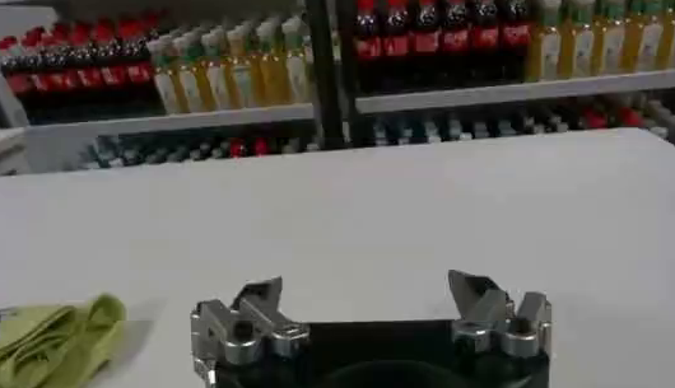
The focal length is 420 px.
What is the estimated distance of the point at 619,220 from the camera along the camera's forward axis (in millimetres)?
395

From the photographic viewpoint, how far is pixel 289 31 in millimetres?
1075

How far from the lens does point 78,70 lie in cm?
117.2

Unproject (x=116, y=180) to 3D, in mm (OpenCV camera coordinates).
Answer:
(-327, -21, 639)

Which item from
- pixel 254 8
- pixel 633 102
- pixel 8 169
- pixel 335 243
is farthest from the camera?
pixel 254 8

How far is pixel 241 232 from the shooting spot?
18.34 inches

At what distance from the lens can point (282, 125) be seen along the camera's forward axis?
4.413 feet

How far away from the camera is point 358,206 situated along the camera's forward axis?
19.00 inches

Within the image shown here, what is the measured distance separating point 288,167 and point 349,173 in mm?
95

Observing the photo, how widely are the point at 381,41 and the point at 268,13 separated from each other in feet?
1.494

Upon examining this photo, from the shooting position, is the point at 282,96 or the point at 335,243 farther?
the point at 282,96

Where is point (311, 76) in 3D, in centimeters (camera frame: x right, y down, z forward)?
(-6.2, -28.1, 102.0)

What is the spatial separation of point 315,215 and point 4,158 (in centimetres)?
86.2

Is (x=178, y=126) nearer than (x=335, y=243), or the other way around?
(x=335, y=243)

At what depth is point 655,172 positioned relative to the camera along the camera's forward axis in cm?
46.6

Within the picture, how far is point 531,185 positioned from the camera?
1.559 ft

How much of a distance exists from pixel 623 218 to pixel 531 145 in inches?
7.63

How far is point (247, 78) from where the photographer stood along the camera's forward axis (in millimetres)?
1125

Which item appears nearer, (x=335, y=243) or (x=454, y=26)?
(x=335, y=243)

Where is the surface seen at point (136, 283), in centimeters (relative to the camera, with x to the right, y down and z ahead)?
(-19.0, 8.4, 40.7)

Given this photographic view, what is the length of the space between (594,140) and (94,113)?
1243mm

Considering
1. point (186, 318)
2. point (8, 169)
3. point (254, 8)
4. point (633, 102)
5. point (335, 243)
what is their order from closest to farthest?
1. point (186, 318)
2. point (335, 243)
3. point (8, 169)
4. point (633, 102)
5. point (254, 8)

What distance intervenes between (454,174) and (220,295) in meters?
0.309
